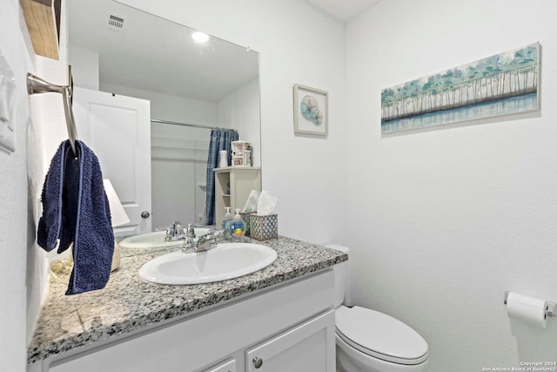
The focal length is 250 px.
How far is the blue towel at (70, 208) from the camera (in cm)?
55.5
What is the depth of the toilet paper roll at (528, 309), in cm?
109.8
